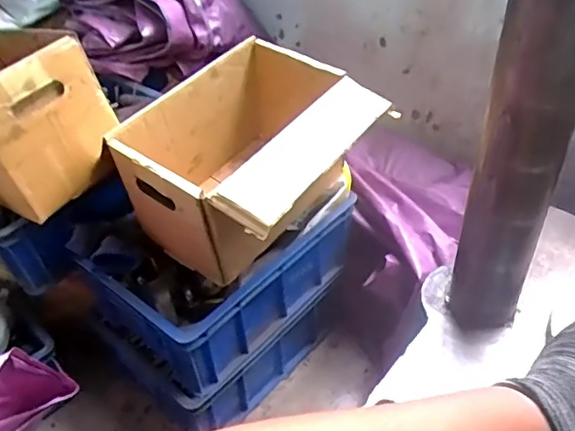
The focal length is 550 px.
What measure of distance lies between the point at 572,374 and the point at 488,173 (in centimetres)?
16.5

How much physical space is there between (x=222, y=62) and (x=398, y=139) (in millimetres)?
435

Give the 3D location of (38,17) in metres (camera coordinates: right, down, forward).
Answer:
(-0.544, -0.433, 1.199)

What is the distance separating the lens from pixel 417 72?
1.118m

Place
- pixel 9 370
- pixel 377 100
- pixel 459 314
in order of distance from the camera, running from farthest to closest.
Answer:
pixel 377 100 → pixel 9 370 → pixel 459 314

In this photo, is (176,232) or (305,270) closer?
(176,232)

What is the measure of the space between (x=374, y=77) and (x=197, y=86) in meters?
0.497

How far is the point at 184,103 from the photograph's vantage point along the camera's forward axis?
0.834 m

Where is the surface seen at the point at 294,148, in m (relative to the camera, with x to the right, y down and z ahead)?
(0.009, -0.088, 0.713)

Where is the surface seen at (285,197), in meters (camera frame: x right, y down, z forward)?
(-0.002, -0.022, 0.671)

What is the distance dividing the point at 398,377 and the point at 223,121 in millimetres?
568

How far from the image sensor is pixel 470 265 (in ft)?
1.655

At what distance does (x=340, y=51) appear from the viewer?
1229 mm

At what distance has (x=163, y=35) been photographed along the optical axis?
102.5cm

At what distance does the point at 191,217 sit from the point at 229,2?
24.56 inches

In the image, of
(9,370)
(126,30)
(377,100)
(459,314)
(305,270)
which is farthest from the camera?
(126,30)

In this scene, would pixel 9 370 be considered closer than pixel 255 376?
Yes

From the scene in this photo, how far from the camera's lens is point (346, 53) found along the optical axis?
121.4cm

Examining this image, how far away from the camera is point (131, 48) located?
1.044 metres

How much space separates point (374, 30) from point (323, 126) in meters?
0.504

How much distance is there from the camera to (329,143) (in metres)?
0.718

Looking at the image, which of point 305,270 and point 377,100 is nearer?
point 377,100

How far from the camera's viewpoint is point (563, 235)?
614 millimetres
